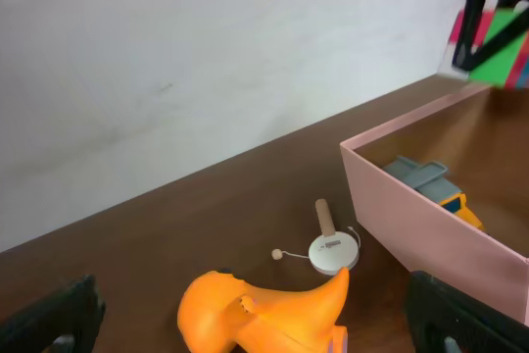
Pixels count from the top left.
[request] Is this statement false or true: the white disc is not to the right of the orange toy?
[reply] false
[request] If tape were laid horizontally from the left edge of the picture, which would it reach only using more tape, the white disc or the orange toy?
[reply] the white disc
[request] Which of the orange toy or the white disc has the larger y coordinate if y increases upward in the image?
[reply] the white disc
[request] Sweeping sideways from the photo's centre, which direction gets you to the box at (491, 131) before you hit the edge, left or right?
[reply] right
[request] A scanner reads this picture one horizontal line at a time, beginning with the bottom line. Which of the white disc or the orange toy does it reach first?
[reply] the orange toy
[request] Would a small pan to the right move the box at (491, 131) closer to the edge of the picture?
[reply] no
